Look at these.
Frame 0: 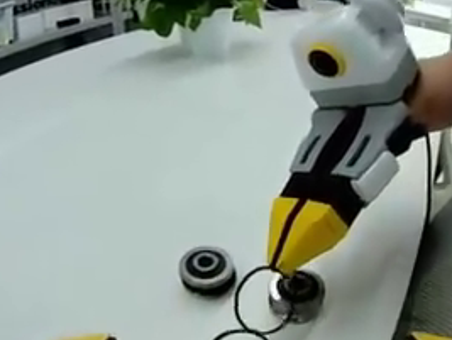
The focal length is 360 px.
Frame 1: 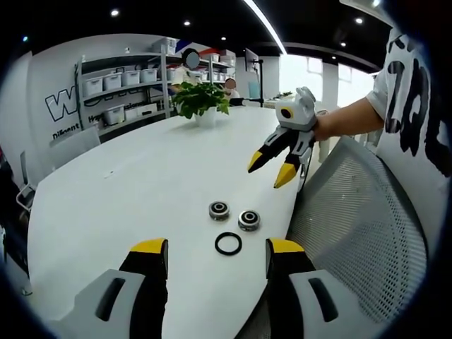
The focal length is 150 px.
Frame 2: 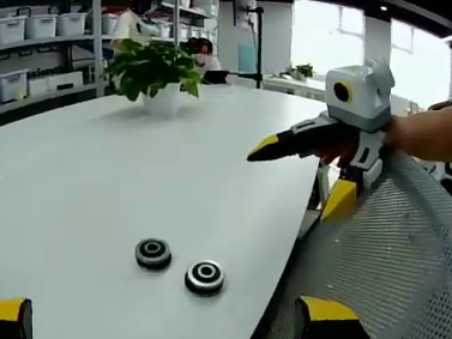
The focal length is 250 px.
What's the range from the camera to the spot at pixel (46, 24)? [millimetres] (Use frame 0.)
2203 mm

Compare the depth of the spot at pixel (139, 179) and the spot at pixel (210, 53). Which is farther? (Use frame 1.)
the spot at pixel (210, 53)

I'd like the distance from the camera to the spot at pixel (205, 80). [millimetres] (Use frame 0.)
721 mm

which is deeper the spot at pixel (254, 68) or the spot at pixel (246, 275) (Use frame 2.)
the spot at pixel (254, 68)

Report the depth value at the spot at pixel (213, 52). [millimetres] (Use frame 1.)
3515 mm

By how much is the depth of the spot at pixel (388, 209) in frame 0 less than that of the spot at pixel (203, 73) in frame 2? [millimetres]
1666 mm

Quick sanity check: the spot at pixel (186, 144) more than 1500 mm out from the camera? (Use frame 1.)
no

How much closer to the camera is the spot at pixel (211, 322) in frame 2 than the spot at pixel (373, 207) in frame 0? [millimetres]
122 mm

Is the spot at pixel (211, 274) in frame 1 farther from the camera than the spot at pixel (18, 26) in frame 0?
no

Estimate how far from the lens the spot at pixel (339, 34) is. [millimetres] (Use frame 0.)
204 mm

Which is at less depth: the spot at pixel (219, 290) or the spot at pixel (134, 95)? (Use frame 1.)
the spot at pixel (219, 290)

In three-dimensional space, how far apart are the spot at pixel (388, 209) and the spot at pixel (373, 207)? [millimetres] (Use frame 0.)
17 mm

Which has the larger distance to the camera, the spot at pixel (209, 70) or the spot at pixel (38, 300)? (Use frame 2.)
the spot at pixel (209, 70)

